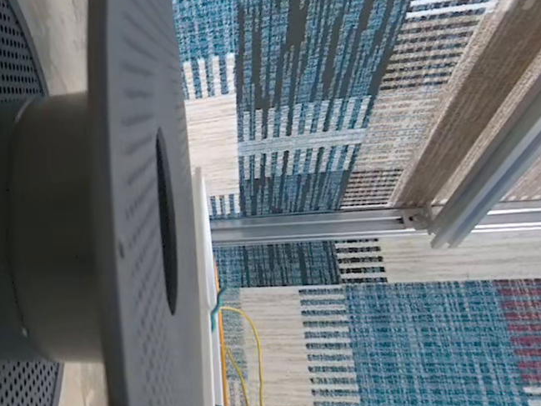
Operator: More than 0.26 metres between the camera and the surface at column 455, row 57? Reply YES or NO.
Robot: YES.
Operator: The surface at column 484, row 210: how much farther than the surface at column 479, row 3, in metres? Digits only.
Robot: 0.255
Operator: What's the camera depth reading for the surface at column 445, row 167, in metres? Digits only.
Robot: 0.855
